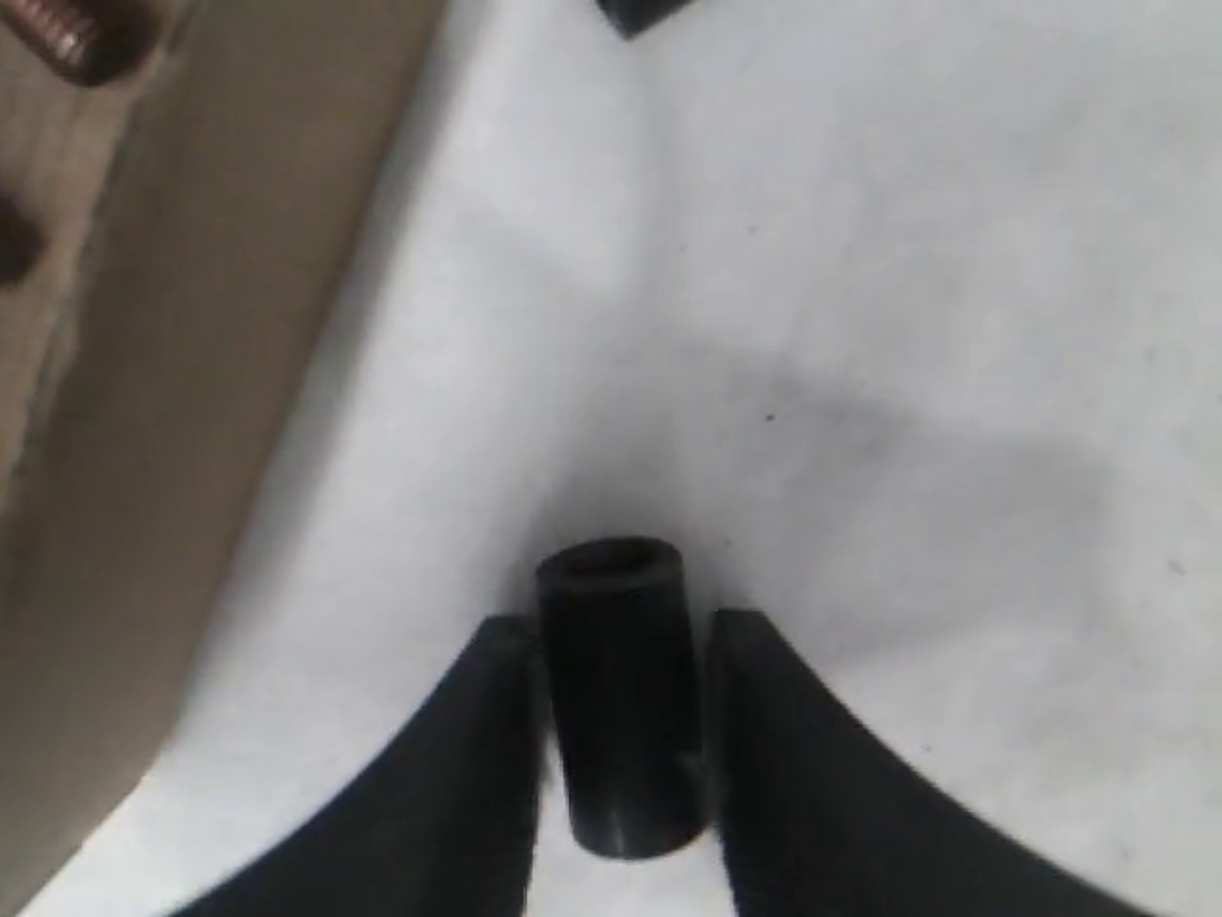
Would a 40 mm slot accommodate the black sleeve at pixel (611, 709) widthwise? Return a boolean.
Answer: True
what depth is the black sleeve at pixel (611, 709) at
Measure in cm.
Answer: 11 cm
